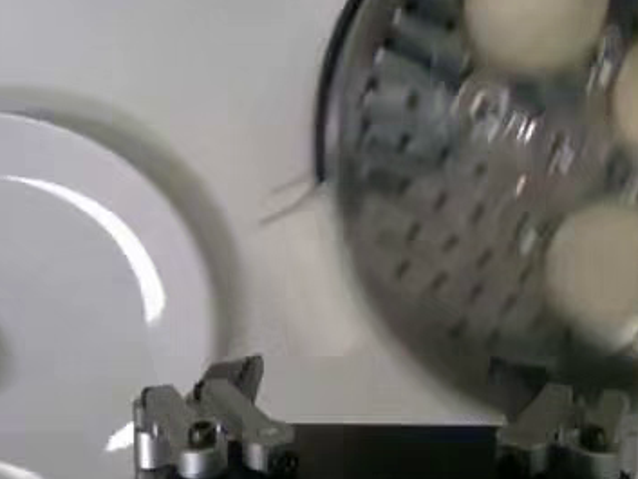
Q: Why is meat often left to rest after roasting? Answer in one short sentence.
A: Resting helps the meat keep its juices when it is cut.
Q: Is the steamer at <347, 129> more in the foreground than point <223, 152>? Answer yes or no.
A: Yes.
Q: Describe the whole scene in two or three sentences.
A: A shiny plate sits on the left of a pale surface, and a metal tray with holes is on the right with several pale, rounded items on it. The jaws of a gripper show along the bottom edge. The picture is somewhat blurry.
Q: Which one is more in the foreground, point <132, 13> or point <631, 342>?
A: Point <631, 342>.
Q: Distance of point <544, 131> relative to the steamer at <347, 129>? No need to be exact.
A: 0.12 m.
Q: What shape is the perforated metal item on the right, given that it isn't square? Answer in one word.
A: Round
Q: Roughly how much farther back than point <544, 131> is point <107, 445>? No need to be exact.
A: 0.17 m.
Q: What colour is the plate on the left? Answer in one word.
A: White
